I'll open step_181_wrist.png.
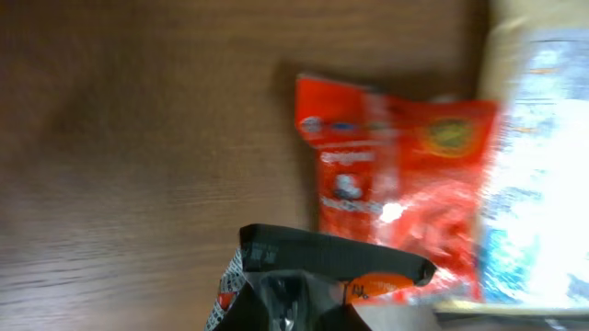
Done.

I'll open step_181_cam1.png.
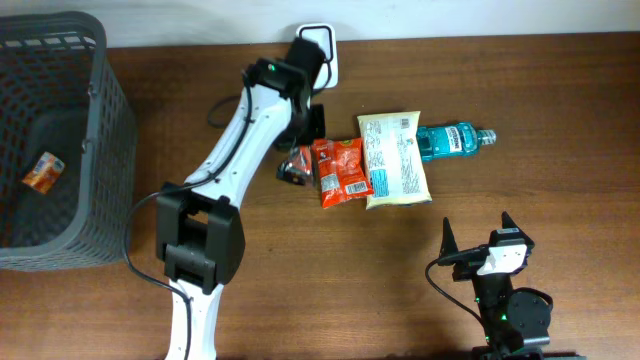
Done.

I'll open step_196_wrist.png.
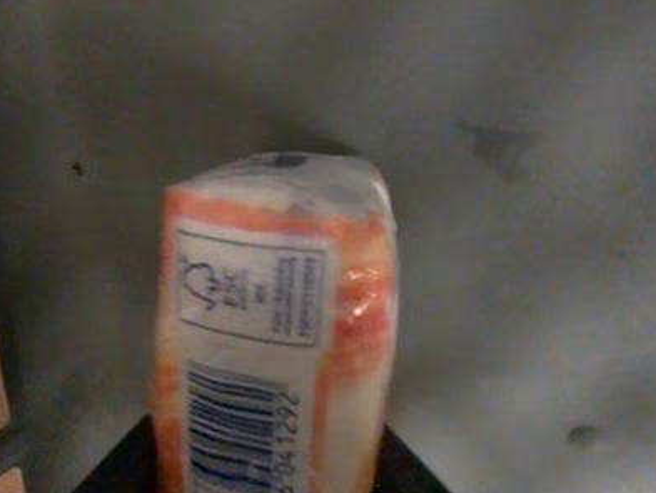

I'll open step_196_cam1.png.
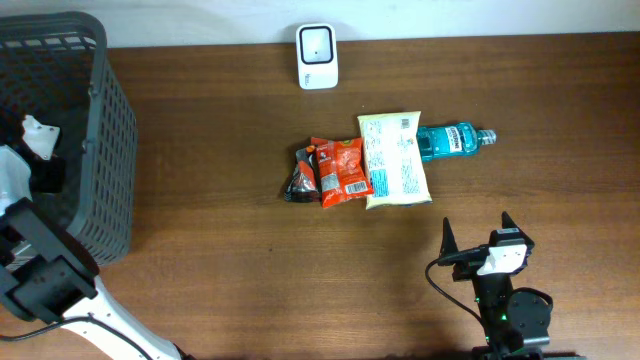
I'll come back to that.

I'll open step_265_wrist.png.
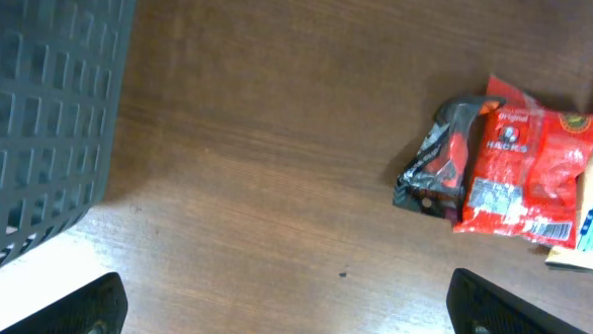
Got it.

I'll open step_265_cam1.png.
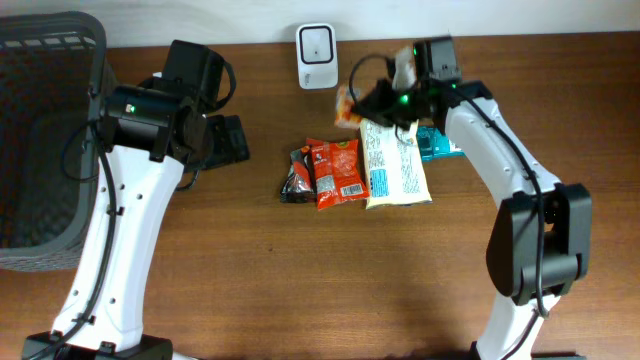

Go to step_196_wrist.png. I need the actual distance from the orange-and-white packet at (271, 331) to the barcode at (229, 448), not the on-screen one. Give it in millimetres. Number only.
18
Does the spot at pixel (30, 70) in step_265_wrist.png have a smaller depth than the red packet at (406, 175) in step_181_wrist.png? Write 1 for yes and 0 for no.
0
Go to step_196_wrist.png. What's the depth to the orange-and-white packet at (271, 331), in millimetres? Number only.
68
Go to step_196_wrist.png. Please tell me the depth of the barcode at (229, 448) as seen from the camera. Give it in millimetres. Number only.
72
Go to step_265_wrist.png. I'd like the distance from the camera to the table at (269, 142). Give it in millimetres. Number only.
363
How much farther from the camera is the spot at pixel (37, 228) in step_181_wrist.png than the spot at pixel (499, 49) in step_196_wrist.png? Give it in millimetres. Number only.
98
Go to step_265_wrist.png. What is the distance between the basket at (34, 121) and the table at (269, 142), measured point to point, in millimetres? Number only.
206
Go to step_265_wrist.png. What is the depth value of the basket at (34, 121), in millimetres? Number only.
232
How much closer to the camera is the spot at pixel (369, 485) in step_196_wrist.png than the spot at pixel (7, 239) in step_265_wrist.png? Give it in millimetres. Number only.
150
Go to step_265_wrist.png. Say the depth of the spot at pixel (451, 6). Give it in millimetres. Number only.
349
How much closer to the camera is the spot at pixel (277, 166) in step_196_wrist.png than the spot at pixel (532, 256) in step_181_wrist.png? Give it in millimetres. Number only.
119
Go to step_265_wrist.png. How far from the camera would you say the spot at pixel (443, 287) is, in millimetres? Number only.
369
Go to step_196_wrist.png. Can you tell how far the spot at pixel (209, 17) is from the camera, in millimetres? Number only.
101
